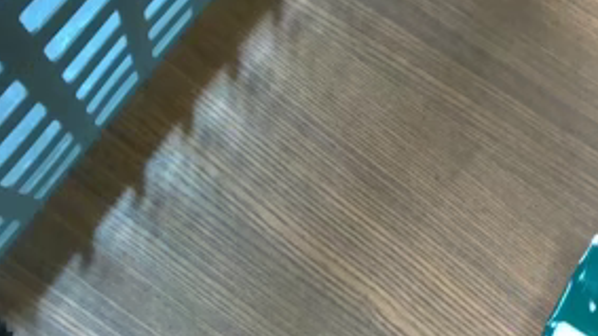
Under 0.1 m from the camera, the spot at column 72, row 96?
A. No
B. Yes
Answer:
A
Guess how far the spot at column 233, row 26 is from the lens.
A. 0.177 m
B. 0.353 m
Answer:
B
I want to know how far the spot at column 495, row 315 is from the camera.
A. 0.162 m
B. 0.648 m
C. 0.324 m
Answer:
C
